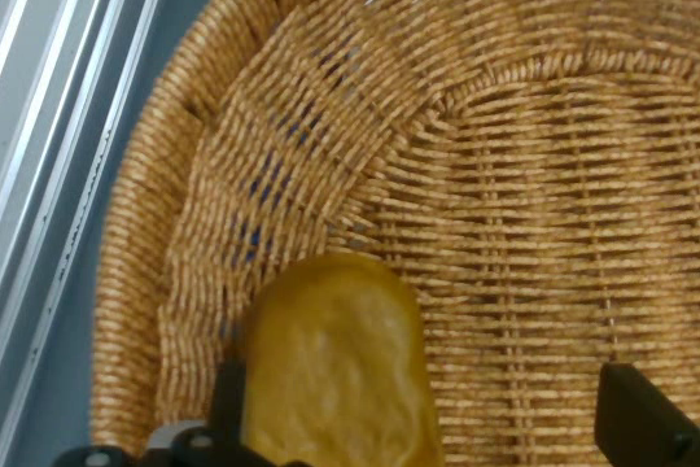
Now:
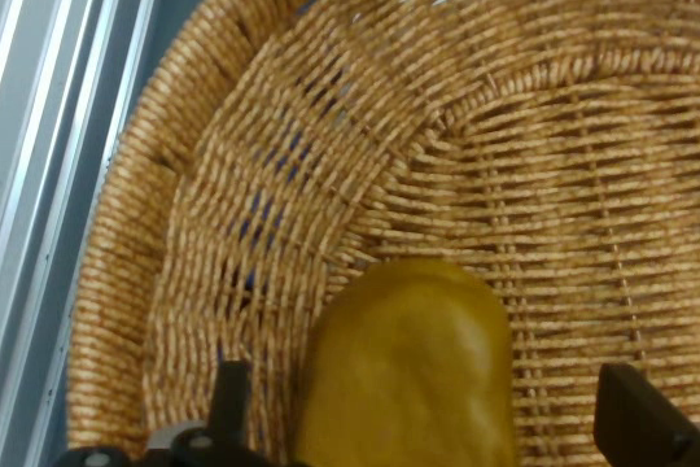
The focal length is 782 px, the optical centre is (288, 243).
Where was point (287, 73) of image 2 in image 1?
[306, 43]
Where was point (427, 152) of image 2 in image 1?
[426, 130]
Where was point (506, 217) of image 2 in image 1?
[495, 193]
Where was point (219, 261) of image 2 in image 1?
[230, 212]
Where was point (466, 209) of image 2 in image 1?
[459, 184]
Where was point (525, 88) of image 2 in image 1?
[520, 78]
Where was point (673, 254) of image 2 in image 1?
[644, 234]
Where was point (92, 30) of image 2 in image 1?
[104, 6]
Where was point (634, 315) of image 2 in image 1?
[606, 286]
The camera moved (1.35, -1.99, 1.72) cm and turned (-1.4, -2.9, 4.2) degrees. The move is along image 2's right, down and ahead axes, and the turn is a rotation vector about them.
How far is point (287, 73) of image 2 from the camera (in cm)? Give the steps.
In image 1: (306, 43)
Lens distortion: small
With the camera's turn undone = (306, 43) rotated by (1.4, 2.9, -4.2) degrees = (330, 20)
Parallax in y = 20 - 73 = -53 px
Pixels from centre = 20 - 243 = -223 px
Depth = (focal length * move down - pixels from centre * move ahead) / parallax = (782 * (-1.99) - (-223) * 1.72) / (-53) = (-1556.18 - (-383.56)) / (-53) = -1172.62 / (-53) = 22.1 cm
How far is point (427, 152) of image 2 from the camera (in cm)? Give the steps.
In image 1: (426, 130)
Lens distortion: small
With the camera's turn undone = (426, 130) rotated by (1.4, 2.9, -4.2) degrees = (458, 98)
Parallax in y = 98 - 152 = -54 px
Pixels from centre = 98 - 243 = -145 px
Depth = (focal length * move down - pixels from centre * move ahead) / parallax = (782 * (-1.99) - (-145) * 1.72) / (-54) = (-1556.18 - (-249.4)) / (-54) = -1306.78 / (-54) = 24.2 cm
